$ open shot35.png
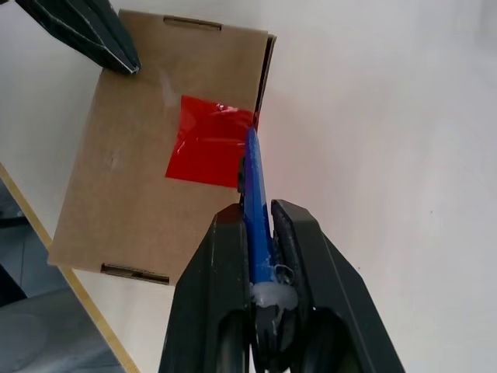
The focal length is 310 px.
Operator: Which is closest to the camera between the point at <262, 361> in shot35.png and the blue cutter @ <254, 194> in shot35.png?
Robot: The point at <262, 361> in shot35.png.
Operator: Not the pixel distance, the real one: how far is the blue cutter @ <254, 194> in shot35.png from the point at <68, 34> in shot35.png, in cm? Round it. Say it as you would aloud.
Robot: Eleven centimetres.
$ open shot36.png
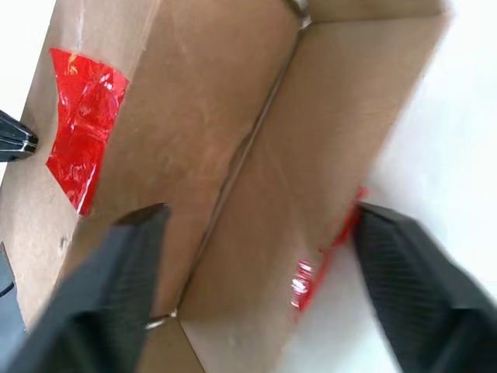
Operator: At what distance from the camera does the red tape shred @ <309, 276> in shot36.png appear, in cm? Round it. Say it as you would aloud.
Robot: Nine centimetres.
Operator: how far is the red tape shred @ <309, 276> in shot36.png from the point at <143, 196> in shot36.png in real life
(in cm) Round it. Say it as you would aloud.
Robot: Six centimetres.
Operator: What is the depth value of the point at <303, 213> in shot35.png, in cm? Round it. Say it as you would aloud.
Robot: Eight centimetres.
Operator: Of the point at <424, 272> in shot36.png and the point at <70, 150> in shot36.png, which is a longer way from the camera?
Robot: The point at <70, 150> in shot36.png.
